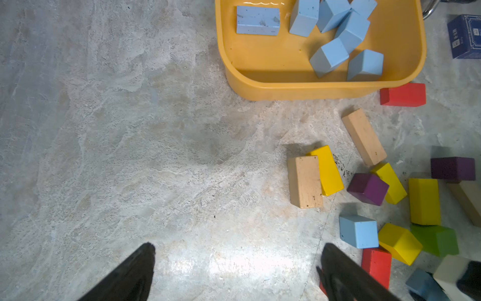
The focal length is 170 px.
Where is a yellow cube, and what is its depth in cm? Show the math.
Location: (331, 181)
Edges: (317, 149), (334, 193)
Apparent size = √((334 - 317)² + (193 - 149)²) = 47 px
Actual size ≈ 6.0 cm
Depth = focal length × actual size / apparent size = 170 × 6.0 / 47 = 21.7 cm
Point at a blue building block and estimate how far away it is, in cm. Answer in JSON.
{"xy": [358, 227], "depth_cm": 20.9}
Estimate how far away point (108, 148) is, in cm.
21.7
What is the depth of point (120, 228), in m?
0.21
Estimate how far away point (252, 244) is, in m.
0.22
